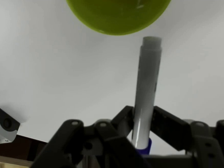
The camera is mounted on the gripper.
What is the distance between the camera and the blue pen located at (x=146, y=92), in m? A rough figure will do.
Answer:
0.14 meters from the camera.
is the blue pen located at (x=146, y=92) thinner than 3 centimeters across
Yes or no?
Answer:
yes
